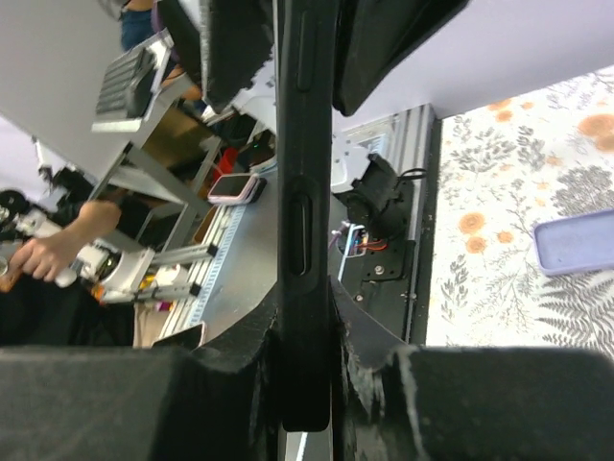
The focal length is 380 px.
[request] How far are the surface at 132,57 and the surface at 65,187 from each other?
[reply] 66in
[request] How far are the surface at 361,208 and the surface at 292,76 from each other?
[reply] 19in
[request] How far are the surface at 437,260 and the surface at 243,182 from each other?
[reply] 22in
